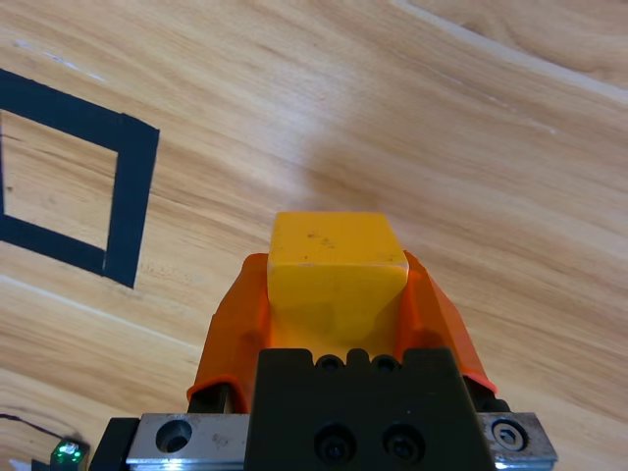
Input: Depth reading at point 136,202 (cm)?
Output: 20.6
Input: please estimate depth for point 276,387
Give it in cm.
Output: 7.5
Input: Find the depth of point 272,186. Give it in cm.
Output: 19.2
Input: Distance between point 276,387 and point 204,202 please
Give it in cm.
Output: 14.4
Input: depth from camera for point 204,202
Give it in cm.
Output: 20.1
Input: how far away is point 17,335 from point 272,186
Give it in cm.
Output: 22.1
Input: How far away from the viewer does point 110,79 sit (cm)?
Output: 17.8
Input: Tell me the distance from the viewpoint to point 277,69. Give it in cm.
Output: 16.7
